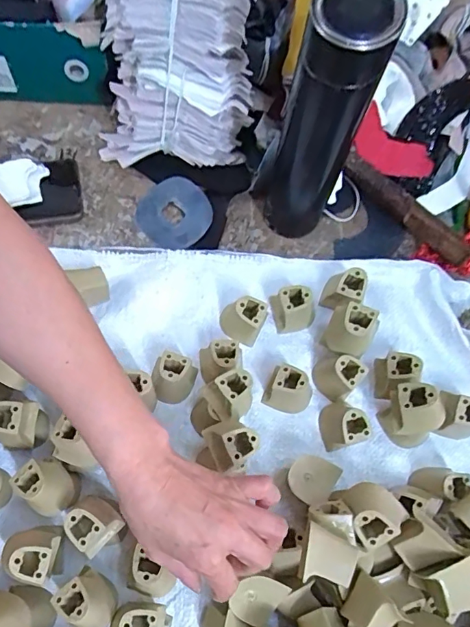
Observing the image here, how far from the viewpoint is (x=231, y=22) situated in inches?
19.69

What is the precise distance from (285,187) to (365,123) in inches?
4.33

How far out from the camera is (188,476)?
0.990 feet

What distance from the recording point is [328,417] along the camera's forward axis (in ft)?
1.57

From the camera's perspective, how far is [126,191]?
0.57 meters

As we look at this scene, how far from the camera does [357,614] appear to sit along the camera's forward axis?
346mm

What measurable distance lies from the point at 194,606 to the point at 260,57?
1.869 ft

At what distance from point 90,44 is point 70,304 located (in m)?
0.37

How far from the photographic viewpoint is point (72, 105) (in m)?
0.61

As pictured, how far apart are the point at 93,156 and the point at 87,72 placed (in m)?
0.08

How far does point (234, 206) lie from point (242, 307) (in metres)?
0.14

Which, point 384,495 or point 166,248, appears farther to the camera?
point 166,248

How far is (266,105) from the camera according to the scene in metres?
0.60

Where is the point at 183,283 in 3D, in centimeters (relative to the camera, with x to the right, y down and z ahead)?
(-5.8, -2.6, 51.8)

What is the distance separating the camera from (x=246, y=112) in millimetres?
544

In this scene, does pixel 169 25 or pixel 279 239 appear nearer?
pixel 169 25

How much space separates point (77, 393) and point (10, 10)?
46.7cm

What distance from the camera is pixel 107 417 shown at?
282 mm

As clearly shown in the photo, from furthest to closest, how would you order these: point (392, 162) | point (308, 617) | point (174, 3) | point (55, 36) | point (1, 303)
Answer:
point (392, 162)
point (55, 36)
point (174, 3)
point (308, 617)
point (1, 303)

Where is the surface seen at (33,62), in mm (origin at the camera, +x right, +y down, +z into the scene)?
(-229, -267, 564)

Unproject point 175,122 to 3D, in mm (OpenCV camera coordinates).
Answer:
(-69, -192, 545)

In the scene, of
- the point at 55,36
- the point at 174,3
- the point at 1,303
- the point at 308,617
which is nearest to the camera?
the point at 1,303

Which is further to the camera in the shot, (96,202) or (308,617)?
(96,202)
